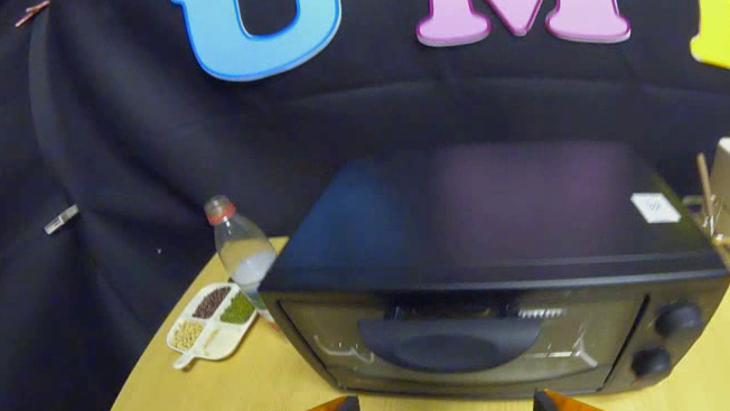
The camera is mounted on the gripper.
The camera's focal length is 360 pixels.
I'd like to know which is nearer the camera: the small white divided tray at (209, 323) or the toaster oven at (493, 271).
the toaster oven

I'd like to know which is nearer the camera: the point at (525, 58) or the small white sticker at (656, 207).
the small white sticker at (656, 207)

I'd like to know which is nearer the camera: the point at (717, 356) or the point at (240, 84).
the point at (717, 356)

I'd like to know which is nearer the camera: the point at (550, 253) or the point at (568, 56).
the point at (550, 253)

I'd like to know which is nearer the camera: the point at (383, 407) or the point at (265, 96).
the point at (383, 407)

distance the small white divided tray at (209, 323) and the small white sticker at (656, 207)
63.6 centimetres

